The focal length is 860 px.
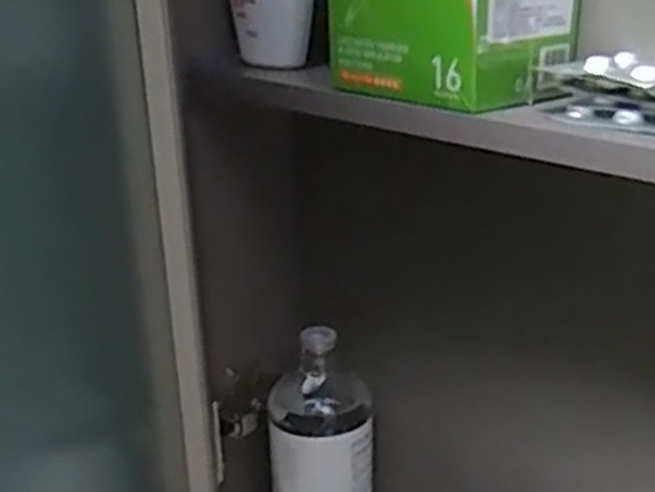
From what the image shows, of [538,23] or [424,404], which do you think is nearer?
[538,23]

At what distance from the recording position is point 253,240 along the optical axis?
643 millimetres

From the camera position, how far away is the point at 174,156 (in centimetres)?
51.9

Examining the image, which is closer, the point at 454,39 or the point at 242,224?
the point at 454,39

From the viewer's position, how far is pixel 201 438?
582 millimetres

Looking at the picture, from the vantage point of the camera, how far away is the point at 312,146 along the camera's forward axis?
63.2cm

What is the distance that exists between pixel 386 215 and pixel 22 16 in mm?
264

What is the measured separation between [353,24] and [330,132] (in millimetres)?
182

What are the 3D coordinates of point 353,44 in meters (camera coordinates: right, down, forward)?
(0.015, -0.101, 0.455)

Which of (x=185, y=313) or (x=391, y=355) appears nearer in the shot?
(x=185, y=313)

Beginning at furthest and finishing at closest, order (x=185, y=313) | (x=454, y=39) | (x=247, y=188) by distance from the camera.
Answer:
(x=247, y=188) > (x=185, y=313) > (x=454, y=39)

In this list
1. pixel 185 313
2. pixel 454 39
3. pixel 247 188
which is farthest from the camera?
pixel 247 188

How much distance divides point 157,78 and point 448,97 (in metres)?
0.171

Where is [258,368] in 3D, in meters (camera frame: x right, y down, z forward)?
(-0.052, 0.094, 0.663)

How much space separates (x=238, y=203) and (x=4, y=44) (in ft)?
0.550

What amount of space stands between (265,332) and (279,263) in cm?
5.4

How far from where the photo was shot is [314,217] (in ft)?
2.140

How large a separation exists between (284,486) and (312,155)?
0.782 feet

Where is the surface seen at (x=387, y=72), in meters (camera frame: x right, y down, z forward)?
(0.031, -0.085, 0.443)

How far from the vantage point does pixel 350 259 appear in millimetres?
661

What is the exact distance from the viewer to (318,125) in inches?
24.67

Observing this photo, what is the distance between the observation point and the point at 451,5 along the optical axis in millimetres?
401

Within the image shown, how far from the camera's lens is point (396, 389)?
671mm
